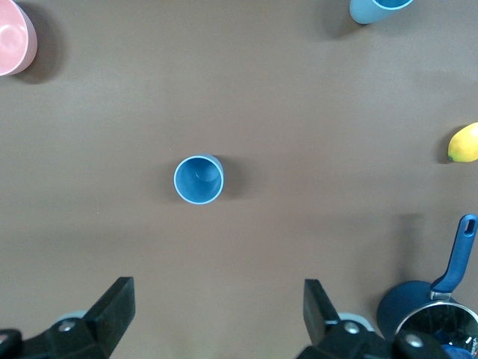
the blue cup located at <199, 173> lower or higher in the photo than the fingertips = Higher
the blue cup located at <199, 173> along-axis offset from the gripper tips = 39.8 centimeters
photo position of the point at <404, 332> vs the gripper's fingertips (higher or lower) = Lower
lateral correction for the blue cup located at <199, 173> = Left
